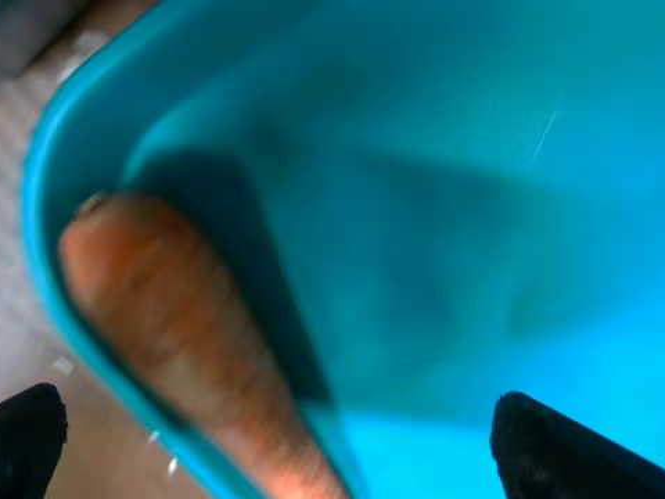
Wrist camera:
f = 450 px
Query: Find the left/right offset of the teal tray located at (437, 161) relative to the tips of the gripper.
Result: 3 cm right
Query: is the carrot located at (154, 291) more right than the gripper fingers
Result: no
Query: The teal tray located at (437, 161) is how far from the camera?
Result: 10 cm
